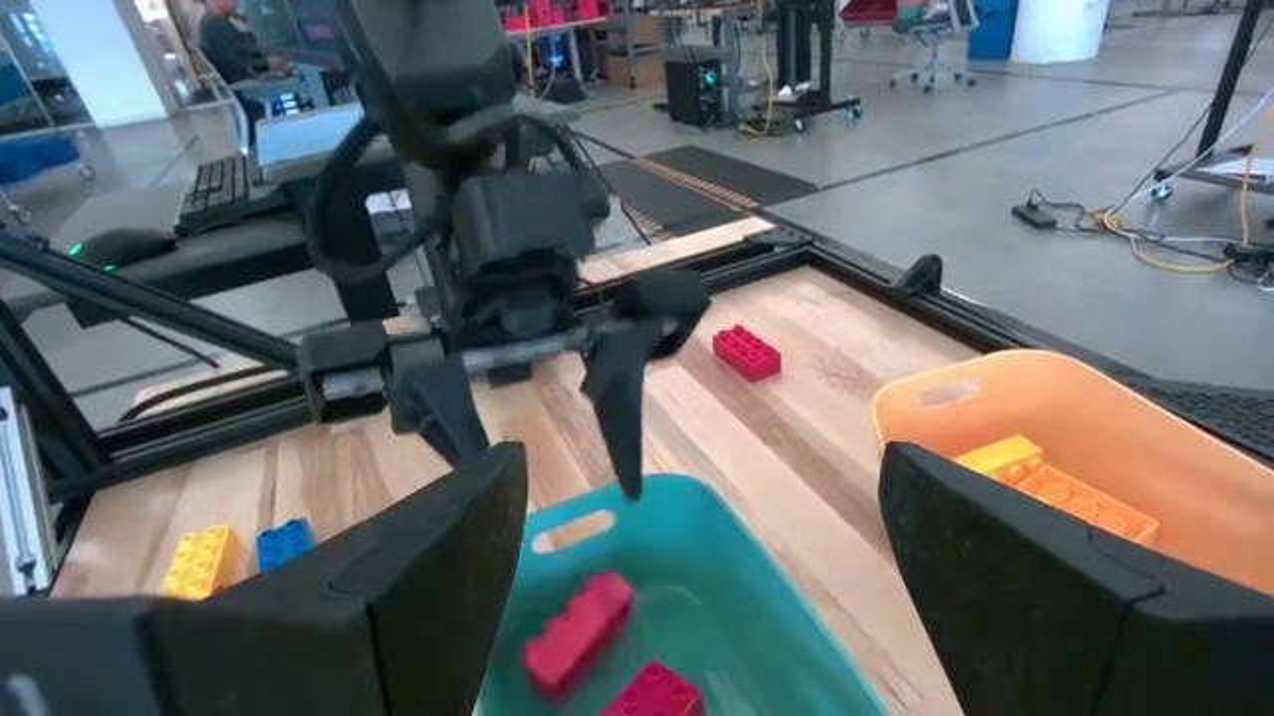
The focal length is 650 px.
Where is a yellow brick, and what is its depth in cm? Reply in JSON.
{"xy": [202, 569], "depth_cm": 40.9}
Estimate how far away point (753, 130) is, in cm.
459.6
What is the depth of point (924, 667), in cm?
32.8
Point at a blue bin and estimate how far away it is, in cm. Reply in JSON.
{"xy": [988, 48], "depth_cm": 524.8}
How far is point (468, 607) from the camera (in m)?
0.08
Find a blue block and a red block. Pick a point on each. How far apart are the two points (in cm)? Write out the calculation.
Blue block: at (285, 539), depth ≈ 42.6 cm
Red block: at (560, 655), depth ≈ 32.1 cm
Gap across the image ≈ 19.9 cm
Depth gap = 42.6 − 32.1 = 10.5 cm
Straight-line distance = √(gap across the image² + depth gap²) = √(19.9² + 10.5²) = 22.5 cm
